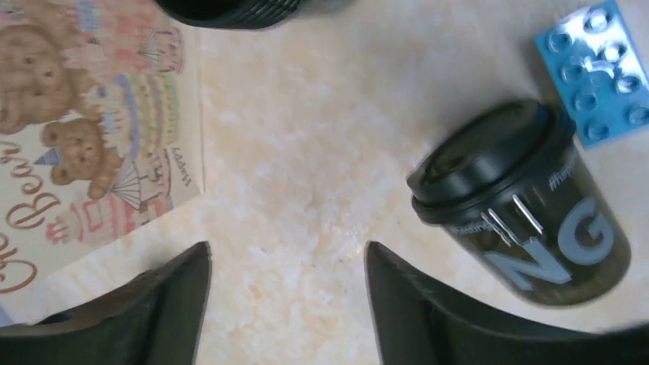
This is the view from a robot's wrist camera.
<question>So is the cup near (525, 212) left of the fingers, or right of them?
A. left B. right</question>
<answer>B</answer>
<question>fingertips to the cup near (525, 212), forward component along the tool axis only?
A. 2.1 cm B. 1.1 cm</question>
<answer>A</answer>
